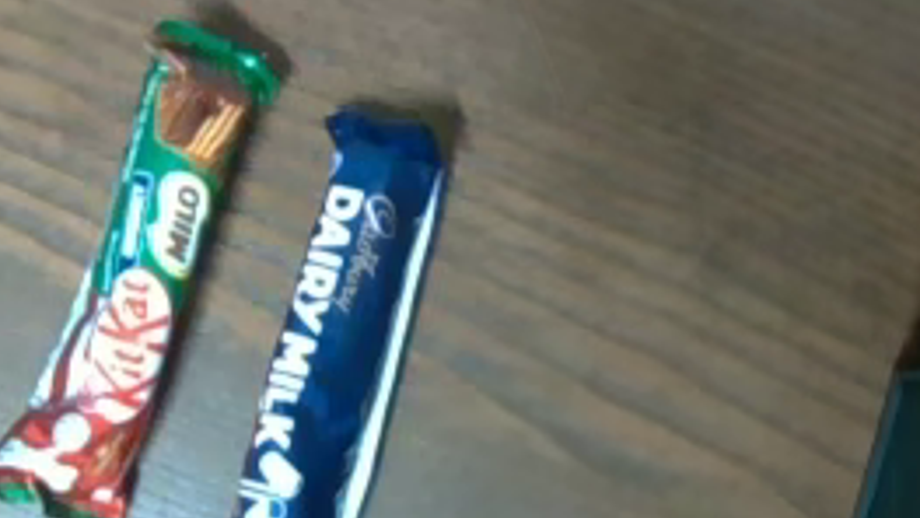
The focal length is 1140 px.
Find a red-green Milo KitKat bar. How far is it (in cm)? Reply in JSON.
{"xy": [61, 463], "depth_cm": 30.0}
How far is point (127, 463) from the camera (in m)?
0.310
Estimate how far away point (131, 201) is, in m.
0.304
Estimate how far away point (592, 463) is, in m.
0.335
